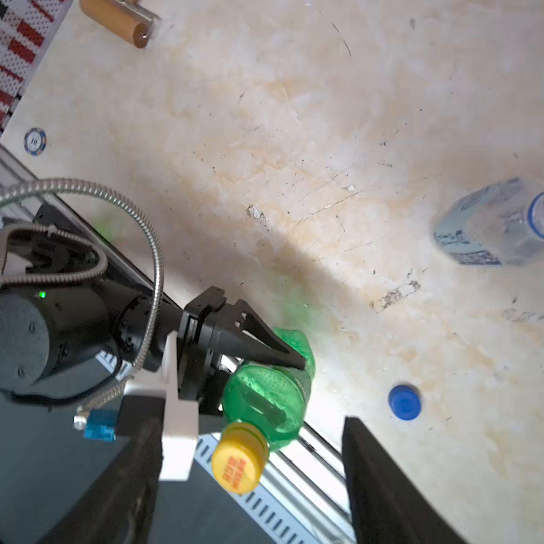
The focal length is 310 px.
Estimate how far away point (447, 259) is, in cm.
34.1
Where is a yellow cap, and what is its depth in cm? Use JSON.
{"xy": [239, 458], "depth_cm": 17.1}
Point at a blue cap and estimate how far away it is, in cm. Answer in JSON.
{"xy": [405, 403], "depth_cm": 33.8}
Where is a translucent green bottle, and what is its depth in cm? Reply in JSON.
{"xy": [266, 395], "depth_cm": 21.6}
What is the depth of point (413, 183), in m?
0.350
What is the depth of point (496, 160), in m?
0.332
